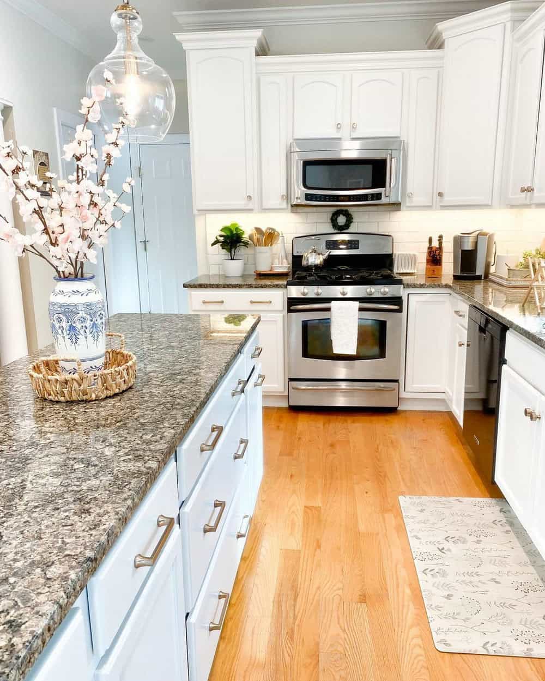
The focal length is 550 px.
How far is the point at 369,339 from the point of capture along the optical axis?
374 cm

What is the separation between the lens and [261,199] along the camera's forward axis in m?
3.96

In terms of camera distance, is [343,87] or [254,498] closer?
[254,498]

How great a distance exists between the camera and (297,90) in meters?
3.79

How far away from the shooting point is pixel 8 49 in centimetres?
358

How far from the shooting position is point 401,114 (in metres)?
3.77

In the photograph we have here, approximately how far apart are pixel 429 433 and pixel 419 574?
4.88 ft

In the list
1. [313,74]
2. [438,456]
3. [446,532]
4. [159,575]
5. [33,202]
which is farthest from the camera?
[313,74]

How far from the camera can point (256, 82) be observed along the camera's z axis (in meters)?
3.79

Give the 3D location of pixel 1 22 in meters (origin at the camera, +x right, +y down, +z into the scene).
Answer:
(-1.72, -2.02, 3.49)

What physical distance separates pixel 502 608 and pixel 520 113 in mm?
2850

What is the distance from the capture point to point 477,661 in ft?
5.63

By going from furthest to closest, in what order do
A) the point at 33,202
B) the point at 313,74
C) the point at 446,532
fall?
the point at 313,74
the point at 446,532
the point at 33,202

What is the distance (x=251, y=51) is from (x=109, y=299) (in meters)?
2.64

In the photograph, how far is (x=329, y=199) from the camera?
12.6 feet

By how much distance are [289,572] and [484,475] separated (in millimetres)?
1171

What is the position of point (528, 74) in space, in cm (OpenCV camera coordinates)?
(151, -157, 325)

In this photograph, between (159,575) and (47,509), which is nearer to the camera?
(47,509)

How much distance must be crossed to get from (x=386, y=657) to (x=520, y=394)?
112 cm

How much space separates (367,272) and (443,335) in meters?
0.68

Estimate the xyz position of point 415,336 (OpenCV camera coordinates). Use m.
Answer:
(0.97, -0.02, 3.74)

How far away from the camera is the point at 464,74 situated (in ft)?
11.7
